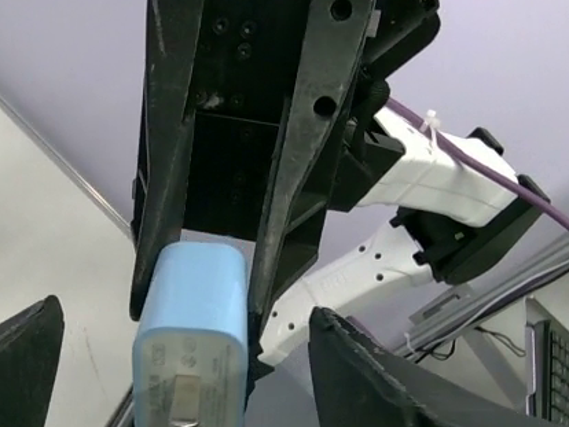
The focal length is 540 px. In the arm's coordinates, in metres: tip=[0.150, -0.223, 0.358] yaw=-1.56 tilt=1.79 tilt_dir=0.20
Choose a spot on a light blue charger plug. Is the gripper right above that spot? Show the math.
Light blue charger plug: at (191, 337)
Where the gripper would land: (185, 315)
Offset right in the picture: about -0.007 m
Offset up in the picture: about -0.024 m
Picture right, in the arm's axes = (cos(yaw), sin(yaw)) = (cos(-1.56), sin(-1.56)) = (0.011, -1.000)
Picture up, in the arm's axes = (-sin(yaw), cos(yaw)) = (1.000, 0.011)
Move = offset right * picture right + offset up * picture up = -0.007 * (0.011, -1.000) + (-0.024) * (1.000, 0.011) = (-0.024, 0.007) m
New position = tip + move = (0.150, -0.223) + (-0.024, 0.007) = (0.126, -0.216) m
Length of the move = sqrt((-0.024)^2 + 0.007^2) = 0.025 m
Lined up (within 0.02 m)? 0.025 >= 0.02, so no
